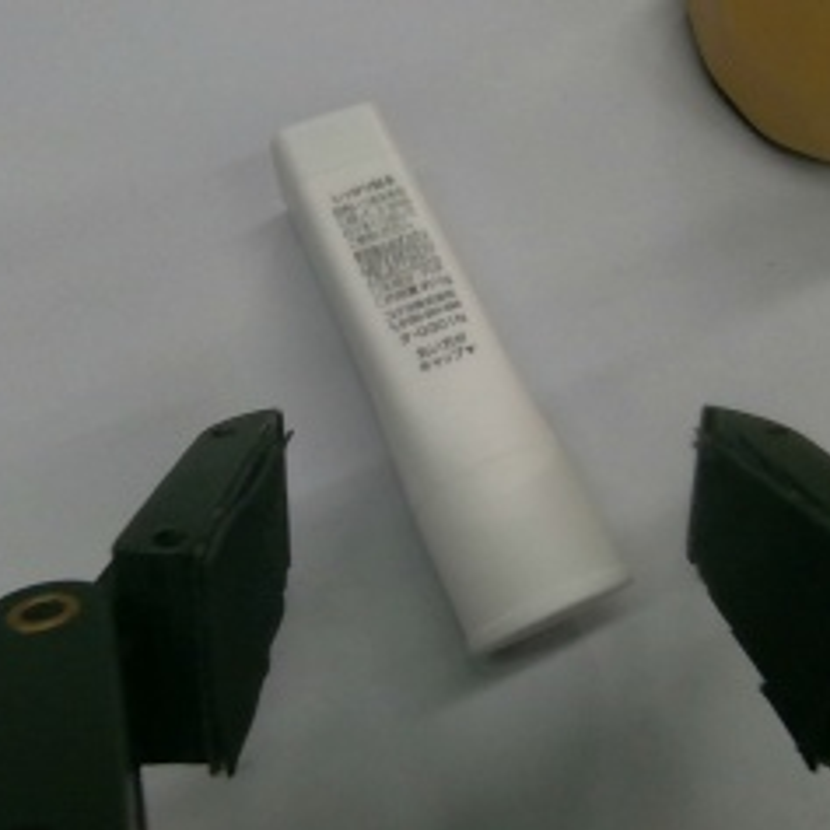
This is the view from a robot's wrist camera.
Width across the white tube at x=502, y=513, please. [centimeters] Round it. I'd put it at 2 cm.
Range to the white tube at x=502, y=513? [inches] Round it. 4 in from the camera.
